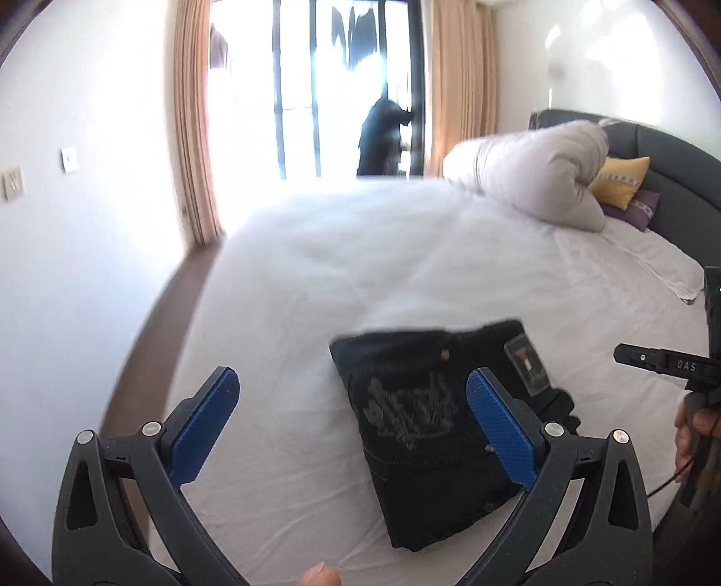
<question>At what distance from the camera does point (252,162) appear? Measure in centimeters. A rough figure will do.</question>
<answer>261</answer>
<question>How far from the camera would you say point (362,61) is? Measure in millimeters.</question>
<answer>2099</answer>
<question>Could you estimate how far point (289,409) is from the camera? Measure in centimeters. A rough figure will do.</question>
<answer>30</answer>
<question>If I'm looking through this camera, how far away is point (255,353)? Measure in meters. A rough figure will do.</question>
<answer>0.37</answer>
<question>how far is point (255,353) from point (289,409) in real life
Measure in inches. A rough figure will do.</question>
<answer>4</answer>
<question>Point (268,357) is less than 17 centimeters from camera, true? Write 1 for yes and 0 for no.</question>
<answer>0</answer>
